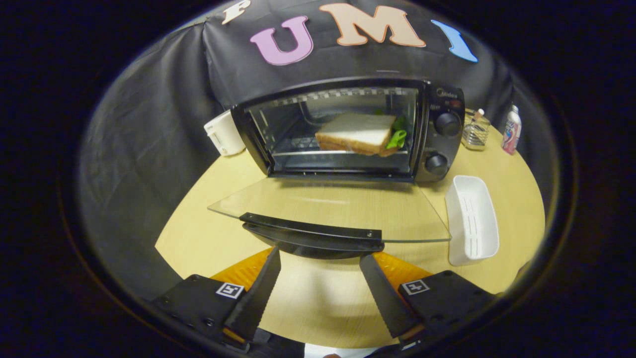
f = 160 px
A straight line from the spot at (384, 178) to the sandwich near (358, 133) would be 9.1 cm long.
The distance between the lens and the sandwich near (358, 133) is 21.2 cm.
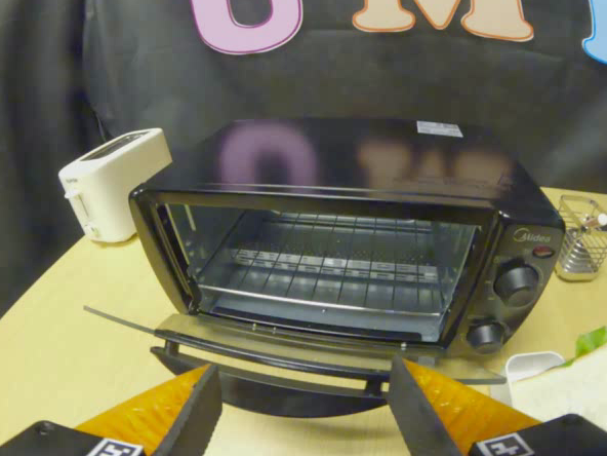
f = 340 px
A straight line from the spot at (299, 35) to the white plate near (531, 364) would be 72.3 cm long.
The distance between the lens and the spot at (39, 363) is 30.2 cm.
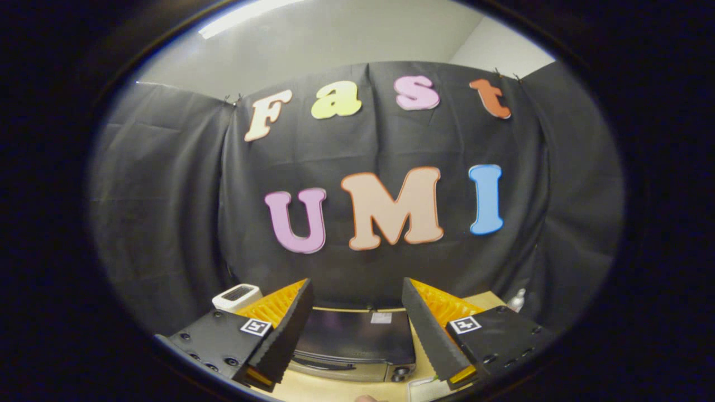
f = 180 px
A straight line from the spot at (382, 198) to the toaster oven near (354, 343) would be 53.3 cm long.
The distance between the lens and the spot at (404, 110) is 63.7 cm.
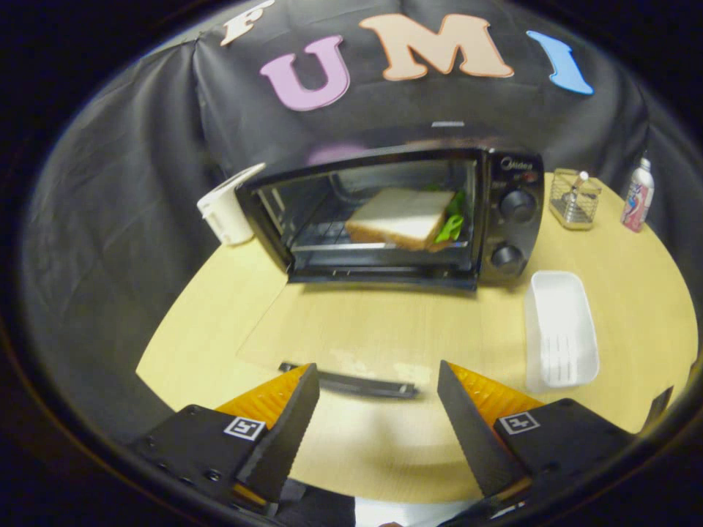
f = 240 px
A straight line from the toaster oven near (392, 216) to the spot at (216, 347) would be 35.3 cm long.
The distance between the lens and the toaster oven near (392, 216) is 25.9 cm.
